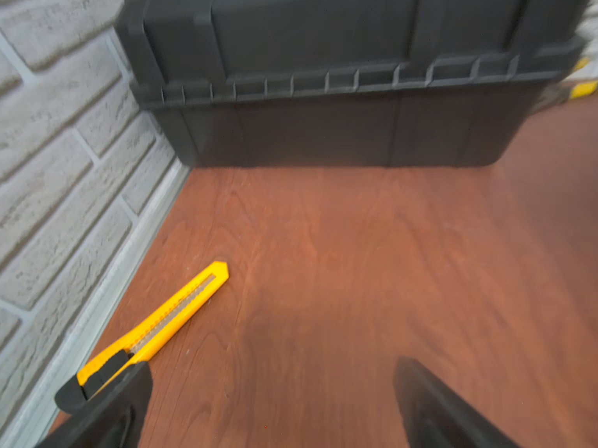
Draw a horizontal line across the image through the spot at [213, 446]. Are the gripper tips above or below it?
above
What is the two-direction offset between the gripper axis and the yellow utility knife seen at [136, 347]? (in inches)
left 4.8; down 4.3
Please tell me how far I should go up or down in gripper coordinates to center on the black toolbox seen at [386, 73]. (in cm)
up 9.3
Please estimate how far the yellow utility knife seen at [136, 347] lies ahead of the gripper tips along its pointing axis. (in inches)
3.8
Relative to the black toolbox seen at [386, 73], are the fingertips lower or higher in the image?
lower
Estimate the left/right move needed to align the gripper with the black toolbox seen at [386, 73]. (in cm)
right 9.9
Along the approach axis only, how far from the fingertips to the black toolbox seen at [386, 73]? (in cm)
20.0
